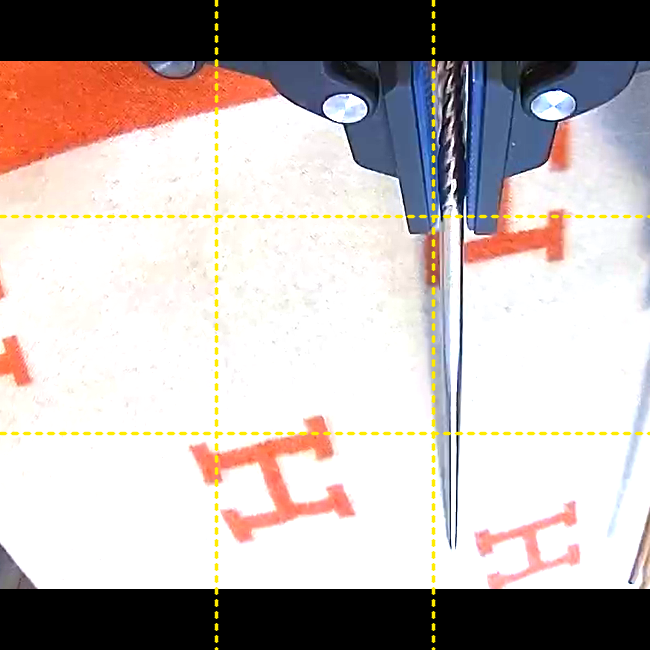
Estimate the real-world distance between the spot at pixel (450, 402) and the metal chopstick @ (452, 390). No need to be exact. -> About 6mm
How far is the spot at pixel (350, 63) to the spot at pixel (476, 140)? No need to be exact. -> About 24mm
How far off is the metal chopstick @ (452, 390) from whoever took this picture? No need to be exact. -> About 165mm
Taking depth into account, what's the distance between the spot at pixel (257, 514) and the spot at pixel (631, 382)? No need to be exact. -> About 147mm
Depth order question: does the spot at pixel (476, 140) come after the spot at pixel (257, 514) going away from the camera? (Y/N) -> N
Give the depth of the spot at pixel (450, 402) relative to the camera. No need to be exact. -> About 169mm
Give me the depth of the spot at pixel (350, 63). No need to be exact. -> About 73mm
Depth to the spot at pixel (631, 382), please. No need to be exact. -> About 186mm
